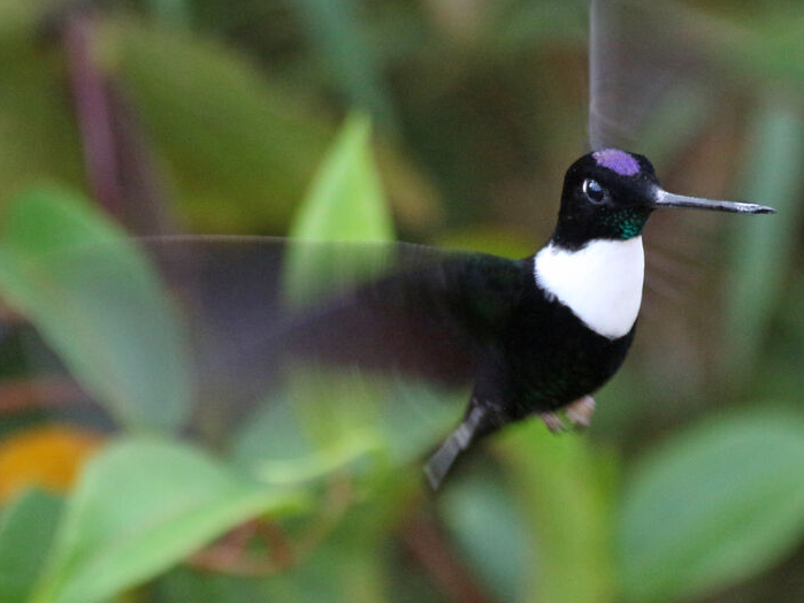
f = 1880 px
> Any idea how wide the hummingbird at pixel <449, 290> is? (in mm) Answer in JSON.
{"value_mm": 54}
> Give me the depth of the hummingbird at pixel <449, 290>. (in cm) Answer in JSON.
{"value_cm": 46.2}
